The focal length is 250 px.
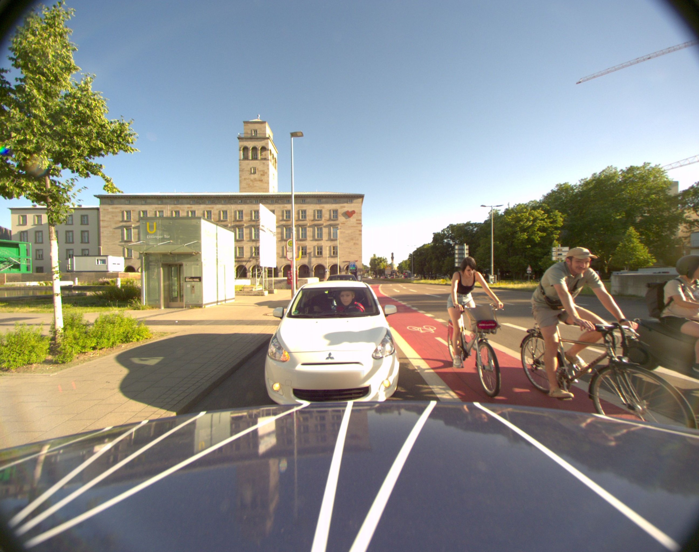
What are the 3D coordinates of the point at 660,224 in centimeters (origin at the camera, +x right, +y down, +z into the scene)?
(6218, -1094, 4923)

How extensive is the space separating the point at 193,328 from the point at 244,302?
7164 millimetres

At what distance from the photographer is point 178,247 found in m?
11.2

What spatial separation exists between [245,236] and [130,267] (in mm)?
29653

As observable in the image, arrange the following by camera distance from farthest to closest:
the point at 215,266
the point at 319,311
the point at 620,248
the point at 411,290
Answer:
the point at 620,248
the point at 411,290
the point at 215,266
the point at 319,311

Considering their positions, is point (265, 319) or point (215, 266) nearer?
point (265, 319)

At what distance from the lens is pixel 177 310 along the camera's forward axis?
11.5 metres

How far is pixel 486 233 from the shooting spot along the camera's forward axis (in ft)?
227

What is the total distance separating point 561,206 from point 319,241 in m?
59.5

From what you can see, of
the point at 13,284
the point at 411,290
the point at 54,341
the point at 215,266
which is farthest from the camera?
the point at 13,284

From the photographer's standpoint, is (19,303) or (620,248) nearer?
(19,303)

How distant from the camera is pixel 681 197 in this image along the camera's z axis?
2013 inches

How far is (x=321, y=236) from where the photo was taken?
64.5m

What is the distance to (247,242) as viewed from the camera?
2190 inches

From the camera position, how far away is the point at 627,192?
2185 inches

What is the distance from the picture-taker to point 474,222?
248ft

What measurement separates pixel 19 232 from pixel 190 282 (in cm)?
8578

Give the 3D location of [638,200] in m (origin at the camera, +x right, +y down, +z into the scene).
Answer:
(61.94, -16.76, 52.83)

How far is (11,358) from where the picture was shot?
3862 millimetres

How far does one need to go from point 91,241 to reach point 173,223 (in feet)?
235

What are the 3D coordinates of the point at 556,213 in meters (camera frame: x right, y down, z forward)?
(43.40, -13.74, 51.78)

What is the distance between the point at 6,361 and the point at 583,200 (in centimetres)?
8257

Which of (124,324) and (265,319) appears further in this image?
(265,319)
